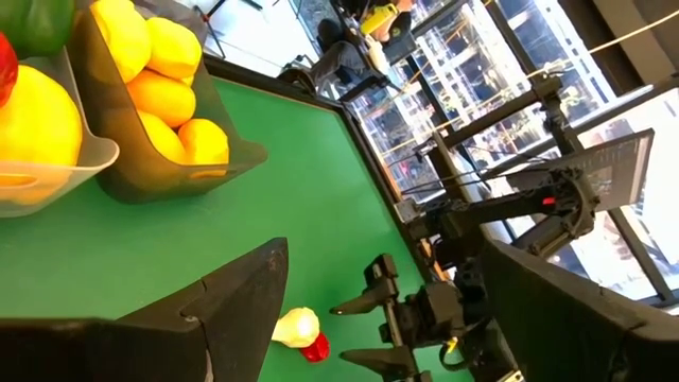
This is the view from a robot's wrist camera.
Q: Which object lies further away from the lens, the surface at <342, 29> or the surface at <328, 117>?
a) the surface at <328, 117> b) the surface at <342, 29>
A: b
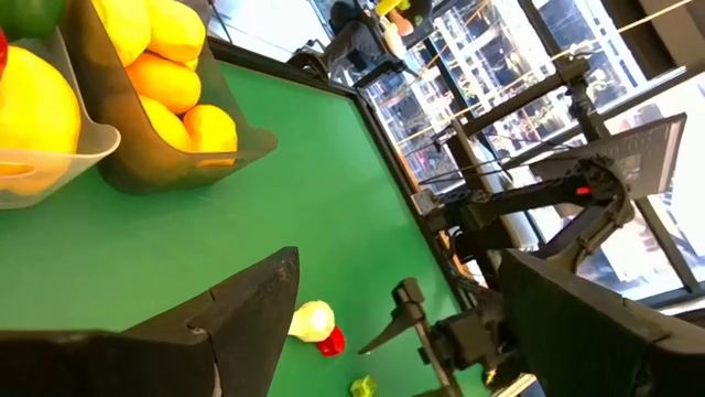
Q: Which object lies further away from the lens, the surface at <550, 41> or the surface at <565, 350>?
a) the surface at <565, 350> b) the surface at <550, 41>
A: b
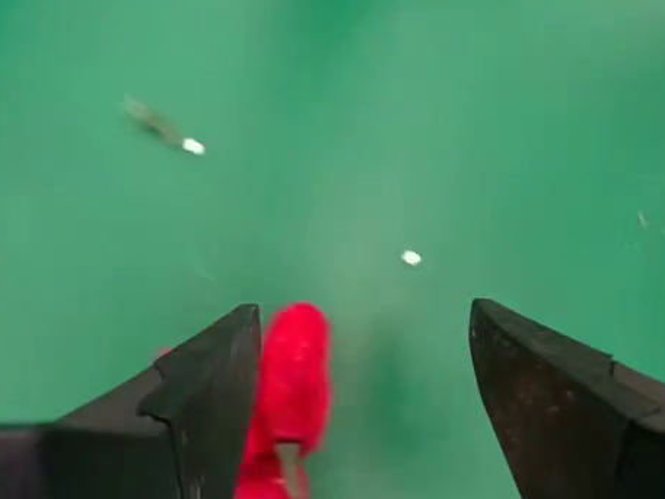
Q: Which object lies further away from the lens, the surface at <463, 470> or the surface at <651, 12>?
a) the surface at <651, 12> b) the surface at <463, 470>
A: a
